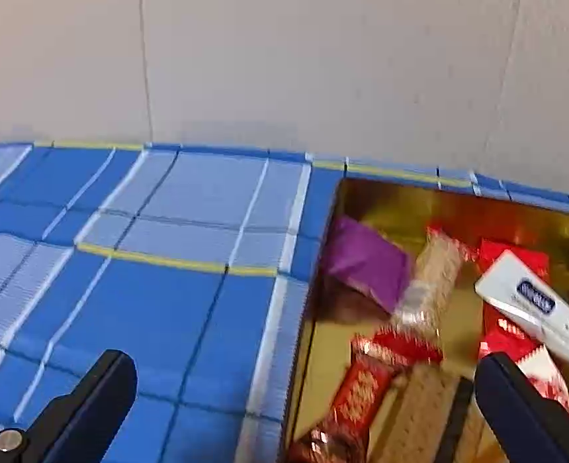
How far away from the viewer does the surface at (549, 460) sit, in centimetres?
5.8 centimetres.
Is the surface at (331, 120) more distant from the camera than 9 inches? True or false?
True.
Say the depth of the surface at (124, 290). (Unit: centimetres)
27.5 centimetres.
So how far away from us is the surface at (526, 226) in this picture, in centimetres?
31.2 centimetres.
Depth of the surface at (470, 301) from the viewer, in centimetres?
27.6 centimetres.
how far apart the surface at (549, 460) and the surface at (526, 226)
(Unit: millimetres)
304 millimetres.
